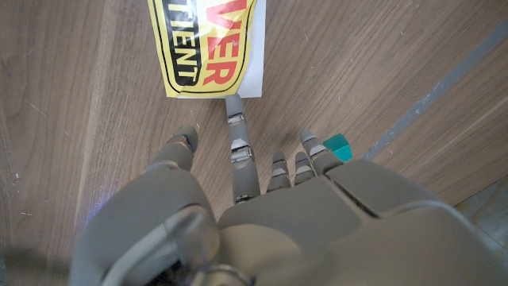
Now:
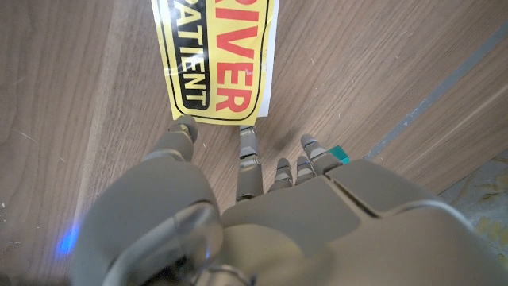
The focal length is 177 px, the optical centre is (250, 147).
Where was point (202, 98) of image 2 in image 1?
[193, 74]
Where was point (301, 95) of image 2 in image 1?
[296, 75]
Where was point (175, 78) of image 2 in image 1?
[167, 53]
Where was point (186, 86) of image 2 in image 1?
[178, 61]
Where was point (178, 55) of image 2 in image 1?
[170, 29]
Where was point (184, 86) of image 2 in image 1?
[176, 62]
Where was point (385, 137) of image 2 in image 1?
[393, 126]
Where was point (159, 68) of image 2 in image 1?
[152, 42]
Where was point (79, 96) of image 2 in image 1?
[80, 70]
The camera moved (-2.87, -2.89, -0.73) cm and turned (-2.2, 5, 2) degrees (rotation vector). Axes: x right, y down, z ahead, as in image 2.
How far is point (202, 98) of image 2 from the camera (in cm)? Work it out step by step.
Match in image 1: (193, 74)
Lens distortion: small, but non-square pixels can throw off triangulation
Depth by eye ~ 19.0 cm
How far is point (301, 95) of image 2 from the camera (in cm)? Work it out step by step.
Match in image 1: (296, 75)
Lens distortion: small, but non-square pixels can throw off triangulation
Depth by eye ~ 21.1 cm
